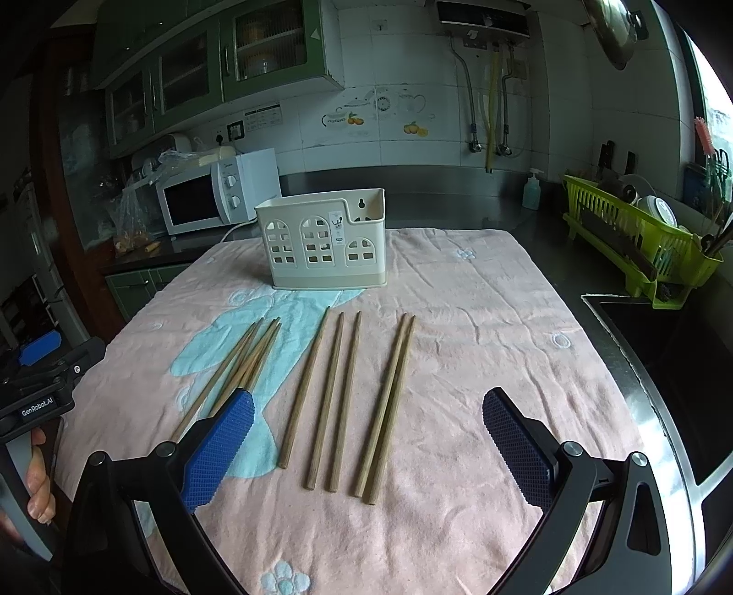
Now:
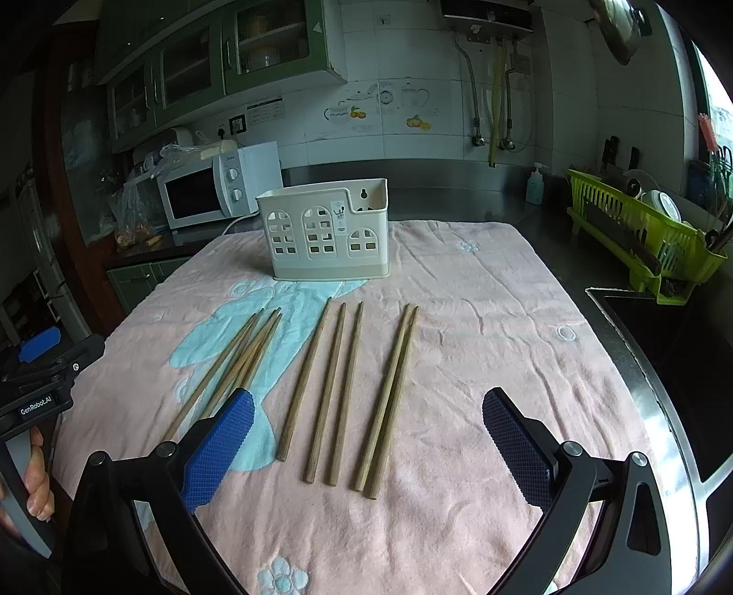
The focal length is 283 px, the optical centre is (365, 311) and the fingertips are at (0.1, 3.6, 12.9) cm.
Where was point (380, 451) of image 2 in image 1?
[378, 458]
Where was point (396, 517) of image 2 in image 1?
[394, 522]
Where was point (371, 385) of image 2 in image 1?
[369, 393]
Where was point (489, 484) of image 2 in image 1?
[484, 489]
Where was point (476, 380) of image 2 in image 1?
[472, 388]
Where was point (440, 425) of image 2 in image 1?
[436, 432]
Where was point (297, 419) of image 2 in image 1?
[297, 427]
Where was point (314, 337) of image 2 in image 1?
[314, 346]
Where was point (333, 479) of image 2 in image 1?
[333, 485]
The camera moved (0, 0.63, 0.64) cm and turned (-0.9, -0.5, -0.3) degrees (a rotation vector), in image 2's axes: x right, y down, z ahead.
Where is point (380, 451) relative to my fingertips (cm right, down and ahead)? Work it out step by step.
Same point in image 1: (378, 458)
Lens distortion: too large to triangulate
Depth ~ 21.0 cm
Right of the camera ~ 1.2 cm
Down from the camera ~ 11.4 cm
From the fingertips = (right, down, depth) - fingertips = (1.2, 11.4, 21.0) - (0.1, 3.6, 12.9) = (1.1, 7.8, 8.1) cm
Between the fingers? no
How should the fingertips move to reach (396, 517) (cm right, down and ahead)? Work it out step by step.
Same point in image 1: (394, 522)
Lens distortion: too large to triangulate
Depth ~ 16.3 cm
Right of the camera ~ 2.2 cm
Down from the camera ~ 14.9 cm
From the fingertips = (right, down, depth) - fingertips = (2.2, 14.9, 16.3) - (0.1, 3.6, 12.9) = (2.1, 11.3, 3.4) cm
Between the fingers? no
